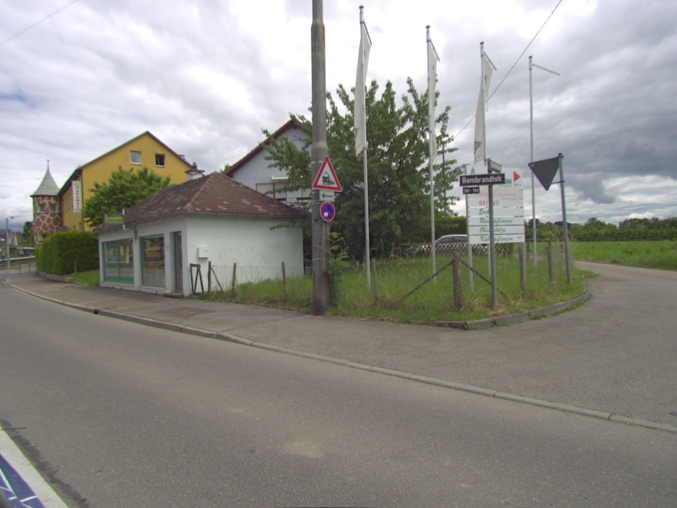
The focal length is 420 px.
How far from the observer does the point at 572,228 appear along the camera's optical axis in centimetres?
1169

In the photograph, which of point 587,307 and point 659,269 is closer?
point 587,307

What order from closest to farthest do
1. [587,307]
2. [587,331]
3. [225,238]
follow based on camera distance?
[587,331], [587,307], [225,238]

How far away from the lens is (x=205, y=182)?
15.4 m

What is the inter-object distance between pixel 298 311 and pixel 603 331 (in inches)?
232

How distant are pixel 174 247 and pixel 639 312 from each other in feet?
42.6

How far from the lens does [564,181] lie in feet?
31.9

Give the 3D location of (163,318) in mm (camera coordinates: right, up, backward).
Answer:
(-3979, -1430, -9495)

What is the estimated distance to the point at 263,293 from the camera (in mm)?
11135

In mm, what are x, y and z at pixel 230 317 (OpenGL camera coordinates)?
(-2406, -1362, -9323)

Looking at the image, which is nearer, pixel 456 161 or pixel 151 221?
pixel 151 221

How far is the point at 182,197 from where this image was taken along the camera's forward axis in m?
15.6

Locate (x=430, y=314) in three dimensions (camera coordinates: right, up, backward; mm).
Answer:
(1672, -1074, -7725)

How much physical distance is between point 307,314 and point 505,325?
412 centimetres

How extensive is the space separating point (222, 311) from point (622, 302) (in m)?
8.75

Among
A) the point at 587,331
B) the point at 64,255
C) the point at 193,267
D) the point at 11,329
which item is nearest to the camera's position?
the point at 587,331

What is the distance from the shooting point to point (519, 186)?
9.95 meters

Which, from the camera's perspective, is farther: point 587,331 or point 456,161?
point 456,161

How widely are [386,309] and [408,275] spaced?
5622mm

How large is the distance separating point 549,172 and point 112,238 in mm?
17390

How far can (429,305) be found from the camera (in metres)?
8.07

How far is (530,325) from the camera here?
7.17 meters

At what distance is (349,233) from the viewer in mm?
22606
